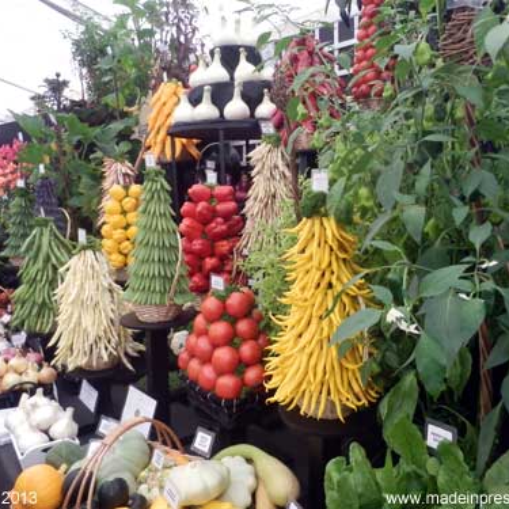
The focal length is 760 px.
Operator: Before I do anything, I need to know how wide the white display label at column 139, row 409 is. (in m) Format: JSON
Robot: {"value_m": 0.10}
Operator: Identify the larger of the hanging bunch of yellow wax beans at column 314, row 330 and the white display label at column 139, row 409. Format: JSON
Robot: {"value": "hanging bunch of yellow wax beans"}
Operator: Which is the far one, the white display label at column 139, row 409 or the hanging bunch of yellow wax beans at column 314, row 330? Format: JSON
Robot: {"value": "white display label"}
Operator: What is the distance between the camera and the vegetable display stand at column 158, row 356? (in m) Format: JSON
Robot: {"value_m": 2.36}
